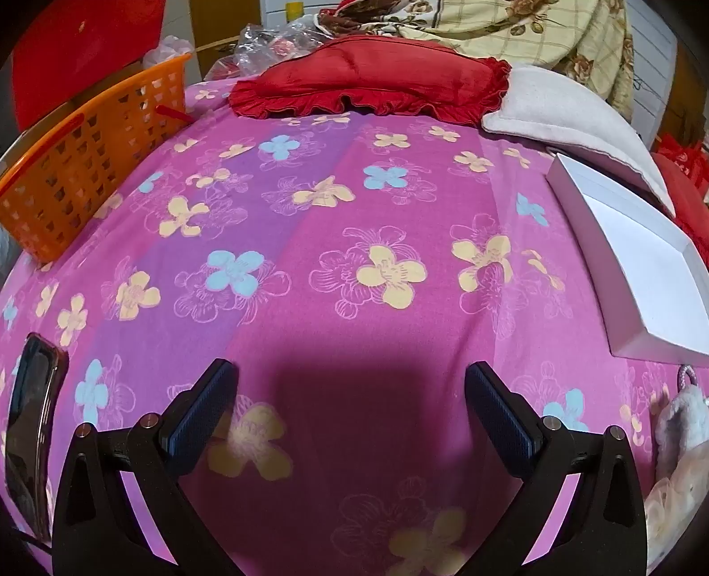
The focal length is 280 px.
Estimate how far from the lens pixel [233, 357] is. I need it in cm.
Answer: About 11.5 cm.
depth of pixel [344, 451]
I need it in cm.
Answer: About 9.4 cm.
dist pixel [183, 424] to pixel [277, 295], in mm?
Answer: About 81 mm.
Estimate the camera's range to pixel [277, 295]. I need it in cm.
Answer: About 13.5 cm.
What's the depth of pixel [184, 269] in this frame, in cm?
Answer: About 14.4 cm.
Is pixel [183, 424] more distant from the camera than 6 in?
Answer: No.
